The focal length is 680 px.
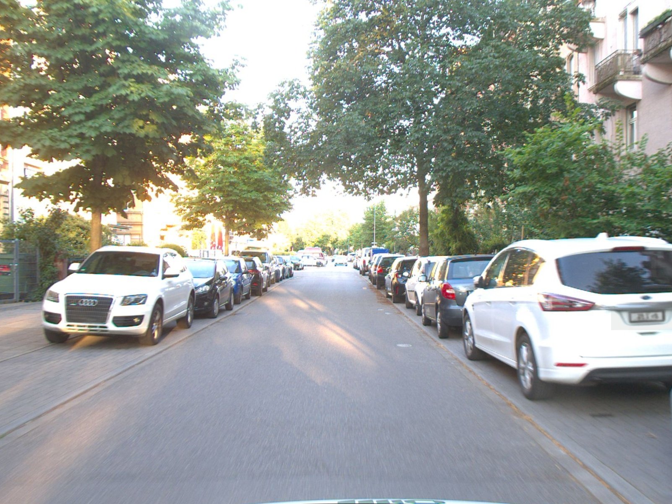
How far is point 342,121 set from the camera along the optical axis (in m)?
26.0

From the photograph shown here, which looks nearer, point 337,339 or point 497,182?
point 337,339

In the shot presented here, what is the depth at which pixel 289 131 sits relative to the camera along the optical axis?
2482cm

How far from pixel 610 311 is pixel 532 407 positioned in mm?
1192

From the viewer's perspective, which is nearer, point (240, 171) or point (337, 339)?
point (337, 339)

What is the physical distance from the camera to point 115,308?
36.7ft

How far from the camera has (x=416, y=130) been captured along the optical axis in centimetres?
2482

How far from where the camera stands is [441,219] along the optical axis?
104 ft

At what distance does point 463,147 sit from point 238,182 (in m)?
14.0

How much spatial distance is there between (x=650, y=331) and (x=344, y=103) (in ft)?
71.3

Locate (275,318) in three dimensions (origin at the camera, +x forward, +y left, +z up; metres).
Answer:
(17.21, 1.53, -1.61)

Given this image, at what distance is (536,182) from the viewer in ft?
53.5

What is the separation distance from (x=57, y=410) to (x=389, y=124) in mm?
19387

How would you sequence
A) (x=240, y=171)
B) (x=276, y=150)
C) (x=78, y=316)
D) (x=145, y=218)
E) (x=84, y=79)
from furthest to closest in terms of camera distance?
(x=145, y=218) > (x=240, y=171) > (x=276, y=150) > (x=84, y=79) > (x=78, y=316)

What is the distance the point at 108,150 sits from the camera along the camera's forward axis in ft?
45.1

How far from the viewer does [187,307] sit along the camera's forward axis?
14208 mm

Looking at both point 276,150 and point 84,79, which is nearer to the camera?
point 84,79

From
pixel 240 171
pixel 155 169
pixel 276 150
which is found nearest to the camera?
pixel 155 169

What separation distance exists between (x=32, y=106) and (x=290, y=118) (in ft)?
39.0

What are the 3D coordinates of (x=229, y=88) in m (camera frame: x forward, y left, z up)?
(15.31, 2.39, 3.51)

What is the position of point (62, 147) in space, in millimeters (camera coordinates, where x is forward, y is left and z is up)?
(13364, 5327, 1944)

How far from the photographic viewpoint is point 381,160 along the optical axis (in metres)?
24.5

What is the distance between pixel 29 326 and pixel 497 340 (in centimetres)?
1046
